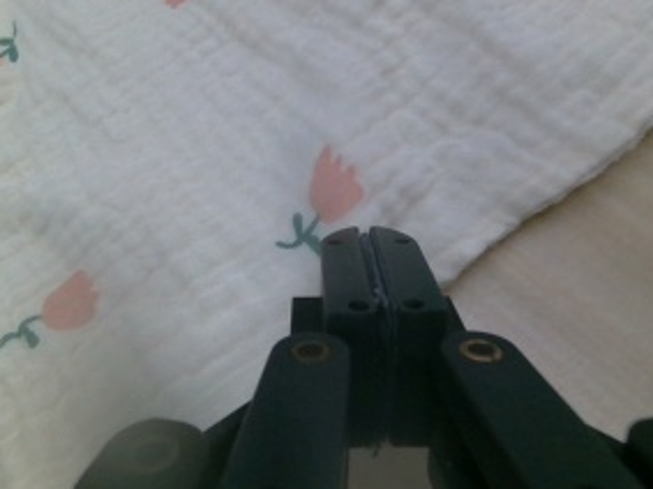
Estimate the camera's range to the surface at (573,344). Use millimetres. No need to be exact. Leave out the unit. 103
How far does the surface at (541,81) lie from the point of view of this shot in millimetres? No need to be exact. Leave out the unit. 116
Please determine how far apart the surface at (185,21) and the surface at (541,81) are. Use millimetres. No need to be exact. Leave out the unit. 108
